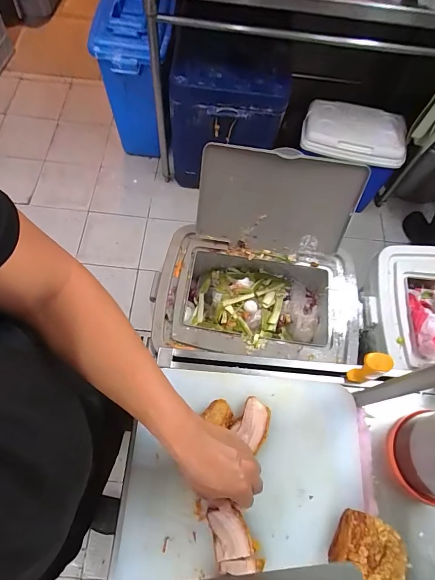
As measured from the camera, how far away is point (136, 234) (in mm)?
1712

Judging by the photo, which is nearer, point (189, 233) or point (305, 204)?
point (305, 204)

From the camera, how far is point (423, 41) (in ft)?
4.043

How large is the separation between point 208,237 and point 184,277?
0.405 feet

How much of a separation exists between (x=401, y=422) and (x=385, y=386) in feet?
0.512

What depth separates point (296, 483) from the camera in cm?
49.1

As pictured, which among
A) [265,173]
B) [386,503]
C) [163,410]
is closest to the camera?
[163,410]

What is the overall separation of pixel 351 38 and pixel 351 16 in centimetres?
5.9

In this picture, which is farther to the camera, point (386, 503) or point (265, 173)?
point (265, 173)

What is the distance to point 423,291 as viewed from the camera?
0.892 m

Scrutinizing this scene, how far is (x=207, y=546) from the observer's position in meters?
0.440

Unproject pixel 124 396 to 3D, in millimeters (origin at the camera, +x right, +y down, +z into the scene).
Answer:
(-110, 126, 388)

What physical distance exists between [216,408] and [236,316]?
17.26 inches

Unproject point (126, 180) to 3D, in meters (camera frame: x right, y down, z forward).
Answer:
(-0.480, -0.565, 1.808)

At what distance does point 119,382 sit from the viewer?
0.383 metres

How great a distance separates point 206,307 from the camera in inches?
39.98

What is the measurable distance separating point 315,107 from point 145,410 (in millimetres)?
1633

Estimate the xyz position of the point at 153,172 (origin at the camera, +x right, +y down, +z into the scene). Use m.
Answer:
(-0.351, -0.628, 1.882)

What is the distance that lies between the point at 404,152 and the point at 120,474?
5.673 feet

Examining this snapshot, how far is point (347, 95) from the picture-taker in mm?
1934

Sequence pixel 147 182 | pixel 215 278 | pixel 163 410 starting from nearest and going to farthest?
1. pixel 163 410
2. pixel 215 278
3. pixel 147 182

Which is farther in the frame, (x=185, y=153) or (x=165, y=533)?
(x=185, y=153)

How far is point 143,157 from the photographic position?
6.182ft
